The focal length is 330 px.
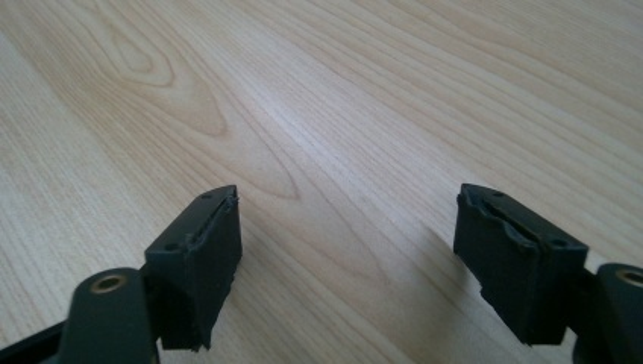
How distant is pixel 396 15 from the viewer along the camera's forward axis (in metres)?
0.169

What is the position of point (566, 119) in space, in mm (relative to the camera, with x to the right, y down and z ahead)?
(106, -27, 141)

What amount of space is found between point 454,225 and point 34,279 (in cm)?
13.8

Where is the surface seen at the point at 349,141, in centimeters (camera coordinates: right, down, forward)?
(1.1, -1.6, 13.1)

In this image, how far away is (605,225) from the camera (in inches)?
4.68

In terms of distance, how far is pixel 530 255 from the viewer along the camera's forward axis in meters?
0.063

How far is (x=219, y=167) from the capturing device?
12.3 cm

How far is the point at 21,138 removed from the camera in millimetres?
125

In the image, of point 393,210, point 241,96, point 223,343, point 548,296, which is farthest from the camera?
point 241,96

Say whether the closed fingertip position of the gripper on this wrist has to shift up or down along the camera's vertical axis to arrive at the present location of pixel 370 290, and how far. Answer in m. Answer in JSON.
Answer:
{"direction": "down", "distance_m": 0.028}

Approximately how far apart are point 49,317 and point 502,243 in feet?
0.410

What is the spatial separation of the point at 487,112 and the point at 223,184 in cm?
11.3

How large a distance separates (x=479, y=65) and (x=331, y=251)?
114 millimetres

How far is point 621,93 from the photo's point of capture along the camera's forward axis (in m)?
0.150

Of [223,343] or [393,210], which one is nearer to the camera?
[223,343]

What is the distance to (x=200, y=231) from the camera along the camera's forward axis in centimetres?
6.8

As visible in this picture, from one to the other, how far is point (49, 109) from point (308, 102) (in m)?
0.105

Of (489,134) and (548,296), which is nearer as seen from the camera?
(548,296)

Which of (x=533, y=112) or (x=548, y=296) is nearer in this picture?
(x=548, y=296)

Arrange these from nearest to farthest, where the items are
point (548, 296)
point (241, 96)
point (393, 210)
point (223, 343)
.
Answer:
1. point (548, 296)
2. point (223, 343)
3. point (393, 210)
4. point (241, 96)

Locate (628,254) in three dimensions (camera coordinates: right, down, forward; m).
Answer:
(0.107, 0.025, 0.114)

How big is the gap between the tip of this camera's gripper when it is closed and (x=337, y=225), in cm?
0.9

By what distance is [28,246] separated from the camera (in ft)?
0.347

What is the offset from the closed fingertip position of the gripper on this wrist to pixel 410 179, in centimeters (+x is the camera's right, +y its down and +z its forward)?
(2.5, -0.7, 1.1)

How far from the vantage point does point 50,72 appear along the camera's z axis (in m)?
0.142

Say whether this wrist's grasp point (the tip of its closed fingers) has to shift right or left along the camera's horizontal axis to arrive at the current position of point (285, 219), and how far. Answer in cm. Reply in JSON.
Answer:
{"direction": "left", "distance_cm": 2.1}

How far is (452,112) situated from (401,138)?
0.028 meters
